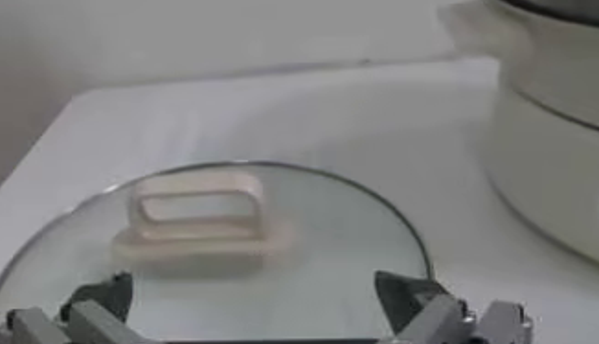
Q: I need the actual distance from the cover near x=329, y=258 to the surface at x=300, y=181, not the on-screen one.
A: About 10.3 centimetres.
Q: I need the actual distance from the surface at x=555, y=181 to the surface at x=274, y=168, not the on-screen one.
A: About 22.1 centimetres.
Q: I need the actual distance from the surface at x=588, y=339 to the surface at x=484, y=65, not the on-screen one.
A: About 42.8 centimetres.
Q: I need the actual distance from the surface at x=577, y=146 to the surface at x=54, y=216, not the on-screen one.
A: About 37.6 centimetres.
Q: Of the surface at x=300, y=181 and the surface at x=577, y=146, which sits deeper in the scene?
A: The surface at x=300, y=181.
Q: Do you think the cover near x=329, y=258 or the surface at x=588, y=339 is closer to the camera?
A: The surface at x=588, y=339.
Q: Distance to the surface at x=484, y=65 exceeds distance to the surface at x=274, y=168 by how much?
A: About 19.1 centimetres.
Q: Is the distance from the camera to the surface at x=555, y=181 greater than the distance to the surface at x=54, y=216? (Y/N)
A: N.
